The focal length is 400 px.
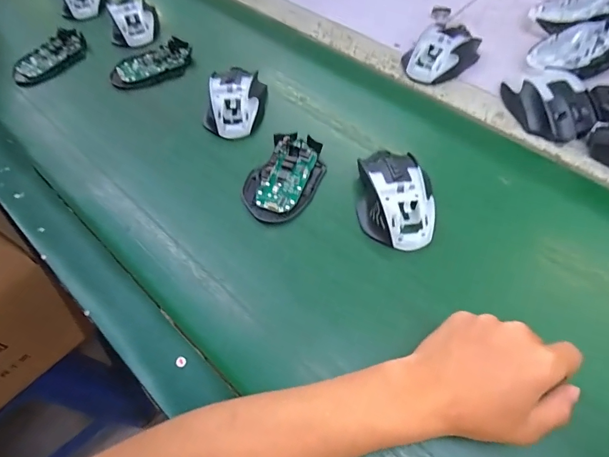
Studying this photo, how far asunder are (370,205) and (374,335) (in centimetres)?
12.5

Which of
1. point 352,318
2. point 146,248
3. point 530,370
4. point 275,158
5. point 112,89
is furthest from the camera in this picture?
point 112,89

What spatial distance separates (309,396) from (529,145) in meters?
0.377

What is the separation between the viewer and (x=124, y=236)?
1.344 feet

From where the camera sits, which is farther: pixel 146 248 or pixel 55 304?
pixel 55 304

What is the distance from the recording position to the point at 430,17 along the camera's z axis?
0.601 meters

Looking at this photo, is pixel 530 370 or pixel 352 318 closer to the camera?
pixel 530 370

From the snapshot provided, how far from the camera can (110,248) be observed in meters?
0.407

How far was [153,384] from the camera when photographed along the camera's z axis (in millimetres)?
320

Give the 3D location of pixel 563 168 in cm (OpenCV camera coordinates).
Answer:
(28.0, -6.5, 44.1)

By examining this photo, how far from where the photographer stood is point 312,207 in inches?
16.50

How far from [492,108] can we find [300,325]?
35.8 cm

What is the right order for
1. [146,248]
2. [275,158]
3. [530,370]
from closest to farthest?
[530,370], [146,248], [275,158]

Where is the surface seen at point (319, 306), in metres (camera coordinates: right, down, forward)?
(0.013, 0.071, 0.361)

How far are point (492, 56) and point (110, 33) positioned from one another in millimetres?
560

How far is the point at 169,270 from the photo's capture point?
0.379 meters

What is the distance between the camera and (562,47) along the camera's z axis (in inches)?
20.74

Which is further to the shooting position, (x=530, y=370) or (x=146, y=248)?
(x=146, y=248)

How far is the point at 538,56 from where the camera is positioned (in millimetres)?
513

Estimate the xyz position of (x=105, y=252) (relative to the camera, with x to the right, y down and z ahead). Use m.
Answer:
(-0.206, 0.025, 0.401)

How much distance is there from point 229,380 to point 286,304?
0.080 meters

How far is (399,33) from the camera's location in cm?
58.6

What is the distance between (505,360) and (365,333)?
0.122 metres
